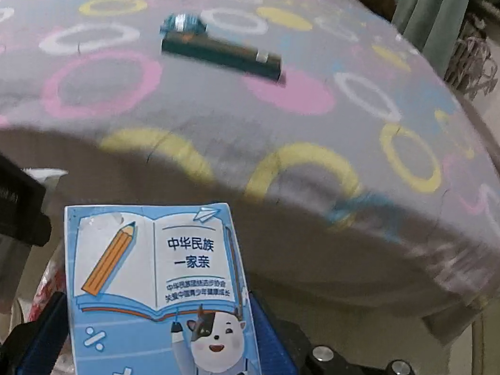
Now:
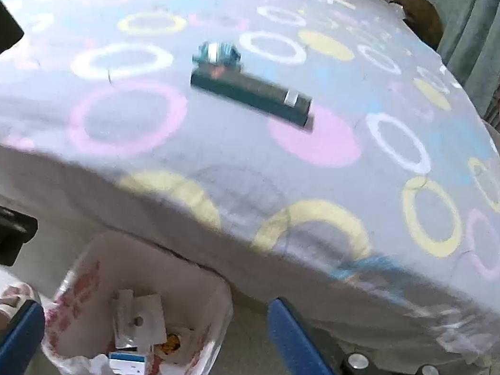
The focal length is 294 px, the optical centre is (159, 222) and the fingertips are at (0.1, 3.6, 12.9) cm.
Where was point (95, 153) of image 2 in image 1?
[73, 118]
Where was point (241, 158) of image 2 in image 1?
[222, 110]
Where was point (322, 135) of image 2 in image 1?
[295, 88]
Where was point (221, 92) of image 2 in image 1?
[193, 55]
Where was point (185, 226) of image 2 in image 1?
[173, 182]
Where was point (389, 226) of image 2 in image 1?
[375, 165]
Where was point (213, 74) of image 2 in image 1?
[183, 39]
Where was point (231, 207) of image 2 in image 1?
[220, 156]
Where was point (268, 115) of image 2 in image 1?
[241, 73]
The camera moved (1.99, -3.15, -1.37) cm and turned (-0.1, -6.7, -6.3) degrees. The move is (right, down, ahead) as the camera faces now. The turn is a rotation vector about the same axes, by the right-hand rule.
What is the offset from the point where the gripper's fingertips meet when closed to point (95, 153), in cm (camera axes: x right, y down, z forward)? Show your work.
In image 1: (73, 118)
Lens distortion: too large to triangulate
Depth by eye ≈ 23.4 cm
Right of the camera ≈ -5.4 cm
Down from the camera ≈ -5.7 cm
From the fingertips = (right, down, depth) - fingertips = (-5.4, -5.7, 23.4) - (0.1, 3.6, 12.9) = (-5.5, -9.3, 10.5) cm
Would the fingertips close on that exact spot? no
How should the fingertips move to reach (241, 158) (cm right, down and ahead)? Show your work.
In image 1: (222, 110)
Lens distortion: too large to triangulate
Depth by eye ≈ 22.3 cm
Right of the camera ≈ 6.5 cm
Down from the camera ≈ -5.1 cm
From the fingertips = (right, down, depth) - fingertips = (6.5, -5.1, 22.3) - (0.1, 3.6, 12.9) = (6.4, -8.7, 9.4) cm
Would the fingertips close on that exact spot? no
